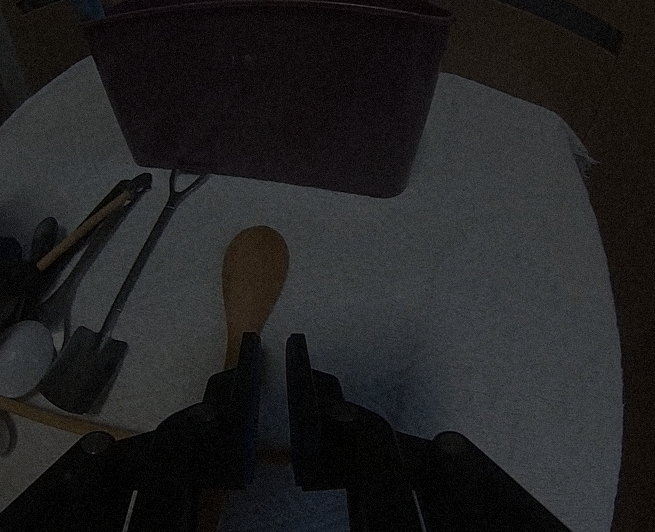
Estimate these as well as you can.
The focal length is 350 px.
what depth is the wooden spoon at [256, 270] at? 15.5 centimeters
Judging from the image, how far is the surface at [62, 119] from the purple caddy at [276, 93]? 24.1 centimeters
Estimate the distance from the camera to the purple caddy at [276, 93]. 14.8 centimeters
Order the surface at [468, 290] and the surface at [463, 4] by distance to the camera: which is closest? the surface at [468, 290]
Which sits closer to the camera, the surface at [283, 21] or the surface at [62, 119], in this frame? the surface at [283, 21]
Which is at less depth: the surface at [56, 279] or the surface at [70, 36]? the surface at [56, 279]
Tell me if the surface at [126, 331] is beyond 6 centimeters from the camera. yep
